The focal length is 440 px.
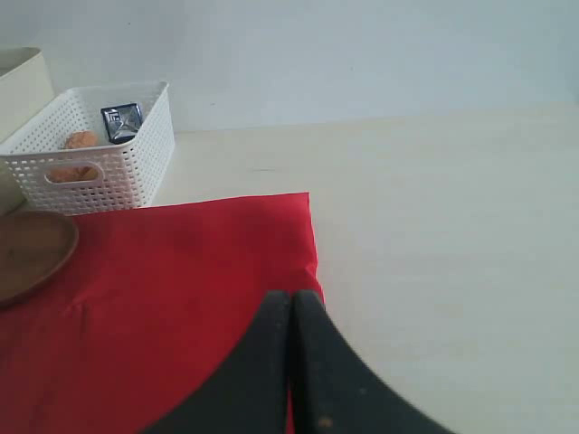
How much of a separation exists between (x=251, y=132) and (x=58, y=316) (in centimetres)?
38.3

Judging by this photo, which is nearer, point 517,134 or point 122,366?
point 122,366

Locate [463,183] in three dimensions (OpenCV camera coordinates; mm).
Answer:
(199, -17, 508)

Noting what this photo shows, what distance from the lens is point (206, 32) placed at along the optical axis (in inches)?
24.05

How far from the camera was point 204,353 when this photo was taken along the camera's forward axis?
329 mm

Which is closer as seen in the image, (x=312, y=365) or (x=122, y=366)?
(x=312, y=365)

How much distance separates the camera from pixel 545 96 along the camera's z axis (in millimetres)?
663

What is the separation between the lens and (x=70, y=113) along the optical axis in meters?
0.617

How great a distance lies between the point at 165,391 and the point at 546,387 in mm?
253

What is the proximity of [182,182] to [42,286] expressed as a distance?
8.15 inches

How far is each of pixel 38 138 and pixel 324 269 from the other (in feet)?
1.255

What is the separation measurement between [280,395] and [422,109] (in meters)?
0.657

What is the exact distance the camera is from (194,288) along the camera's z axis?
384mm

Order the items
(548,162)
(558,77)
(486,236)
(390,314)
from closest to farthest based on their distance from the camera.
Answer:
(390,314) → (486,236) → (548,162) → (558,77)

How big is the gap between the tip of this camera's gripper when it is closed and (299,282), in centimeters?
24.7

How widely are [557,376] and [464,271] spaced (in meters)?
0.108

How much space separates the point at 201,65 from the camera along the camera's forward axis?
2.086 ft

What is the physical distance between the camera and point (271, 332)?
92 millimetres

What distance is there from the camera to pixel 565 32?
60.9 centimetres

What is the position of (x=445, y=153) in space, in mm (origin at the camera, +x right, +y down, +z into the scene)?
(202, -58, 572)

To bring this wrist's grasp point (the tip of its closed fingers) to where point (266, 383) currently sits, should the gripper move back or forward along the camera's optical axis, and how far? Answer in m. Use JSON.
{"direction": "back", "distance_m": 0.046}

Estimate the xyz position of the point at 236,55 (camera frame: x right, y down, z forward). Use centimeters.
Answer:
(-7.2, -20.1, 62.8)

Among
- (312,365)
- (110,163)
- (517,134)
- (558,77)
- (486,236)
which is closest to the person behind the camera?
(312,365)

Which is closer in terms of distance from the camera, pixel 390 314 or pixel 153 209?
pixel 390 314

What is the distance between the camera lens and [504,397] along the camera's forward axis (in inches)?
11.42

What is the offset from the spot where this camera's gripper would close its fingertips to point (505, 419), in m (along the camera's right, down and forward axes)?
(0.133, 0.103, 0.158)

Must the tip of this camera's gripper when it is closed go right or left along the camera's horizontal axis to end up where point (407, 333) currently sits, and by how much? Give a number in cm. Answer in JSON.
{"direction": "right", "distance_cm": 8.9}
